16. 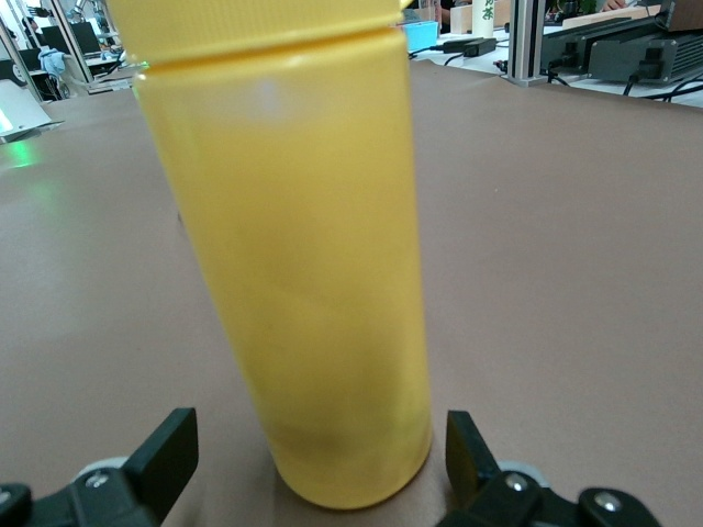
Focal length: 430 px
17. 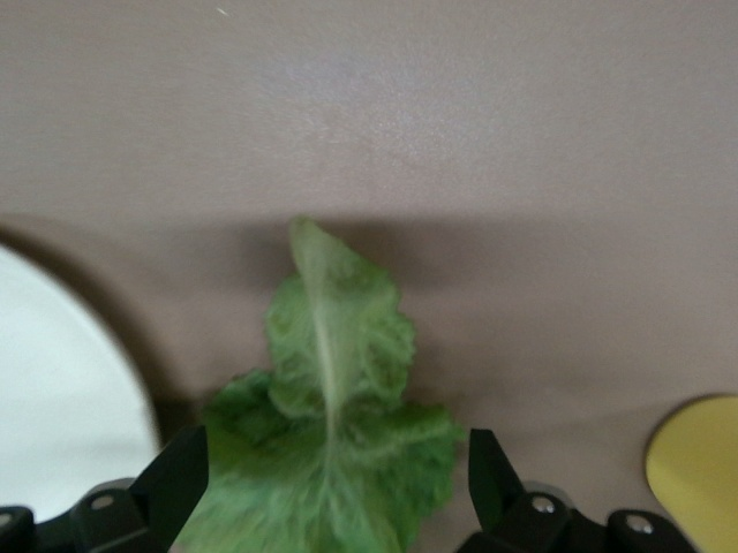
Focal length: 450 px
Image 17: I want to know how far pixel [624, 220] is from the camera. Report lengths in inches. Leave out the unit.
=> 7.1
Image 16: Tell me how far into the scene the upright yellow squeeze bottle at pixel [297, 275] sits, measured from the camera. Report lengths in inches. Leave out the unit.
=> 3.8
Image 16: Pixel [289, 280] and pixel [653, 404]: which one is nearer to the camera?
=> pixel [289, 280]
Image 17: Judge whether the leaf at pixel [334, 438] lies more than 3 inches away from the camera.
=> Yes
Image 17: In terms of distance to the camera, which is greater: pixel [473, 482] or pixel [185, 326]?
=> pixel [185, 326]
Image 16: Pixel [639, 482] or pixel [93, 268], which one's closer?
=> pixel [639, 482]
